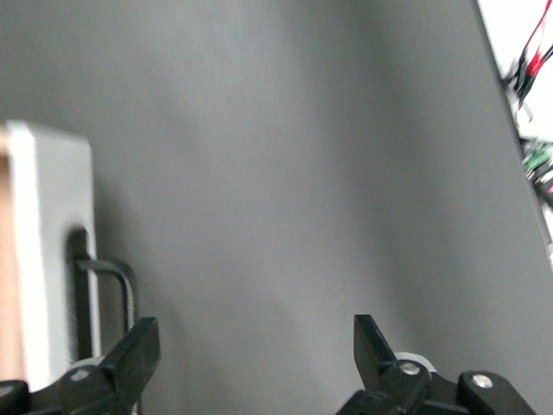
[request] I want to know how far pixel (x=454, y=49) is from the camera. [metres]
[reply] 0.362 metres
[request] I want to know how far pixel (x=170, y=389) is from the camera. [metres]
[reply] 0.362 metres
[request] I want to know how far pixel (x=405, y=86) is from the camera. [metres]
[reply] 0.357 metres
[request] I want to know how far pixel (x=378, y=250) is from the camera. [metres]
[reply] 0.376 metres
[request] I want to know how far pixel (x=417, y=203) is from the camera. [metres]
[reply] 0.375 metres
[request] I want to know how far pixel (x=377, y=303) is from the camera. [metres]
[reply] 0.383 metres
